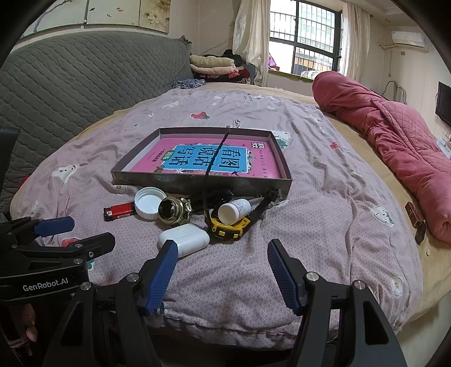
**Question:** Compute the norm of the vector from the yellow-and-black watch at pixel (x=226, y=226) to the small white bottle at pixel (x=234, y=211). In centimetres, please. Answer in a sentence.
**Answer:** The actual distance between the yellow-and-black watch at pixel (x=226, y=226) and the small white bottle at pixel (x=234, y=211) is close to 2.1 cm.

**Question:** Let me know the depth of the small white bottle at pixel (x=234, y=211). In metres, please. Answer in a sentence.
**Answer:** The camera sees the small white bottle at pixel (x=234, y=211) at a depth of 0.206 m.

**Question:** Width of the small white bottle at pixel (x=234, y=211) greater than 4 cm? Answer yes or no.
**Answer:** no

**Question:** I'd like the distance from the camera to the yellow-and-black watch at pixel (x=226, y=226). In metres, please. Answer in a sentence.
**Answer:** The camera sees the yellow-and-black watch at pixel (x=226, y=226) at a depth of 0.206 m.

